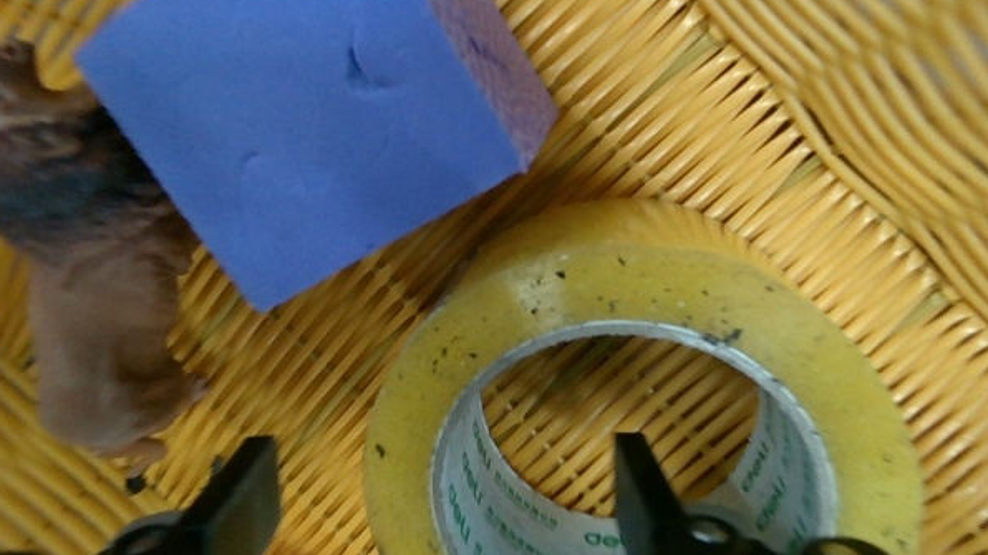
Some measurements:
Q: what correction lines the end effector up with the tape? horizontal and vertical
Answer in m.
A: Right: 0.006 m, then down: 0.014 m.
